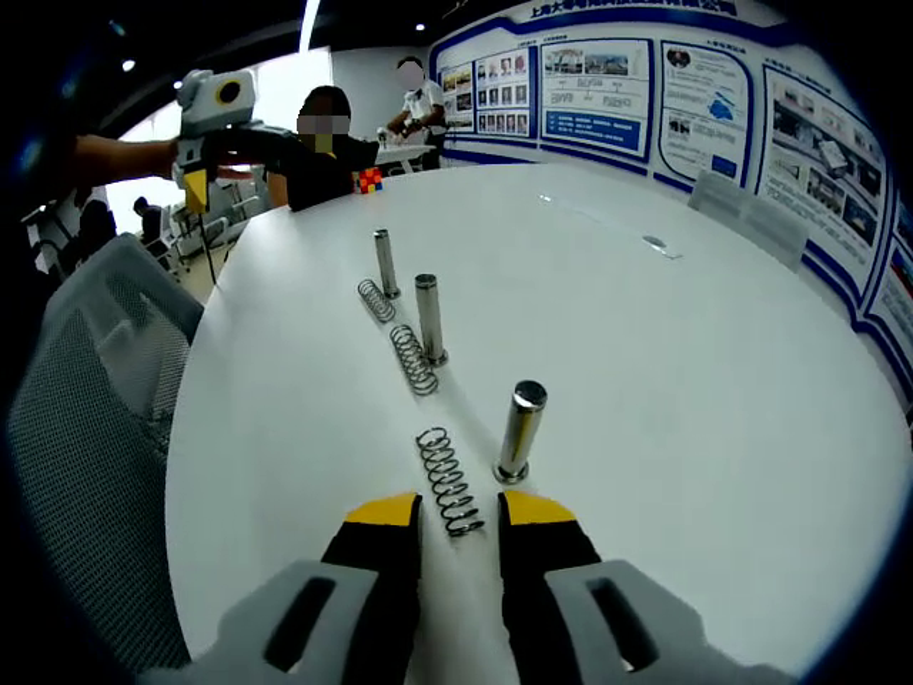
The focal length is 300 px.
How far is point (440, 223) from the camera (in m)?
0.38
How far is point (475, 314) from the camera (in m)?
0.22
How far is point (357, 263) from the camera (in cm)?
30.1
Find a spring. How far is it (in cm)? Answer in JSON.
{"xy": [438, 457], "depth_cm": 13.9}
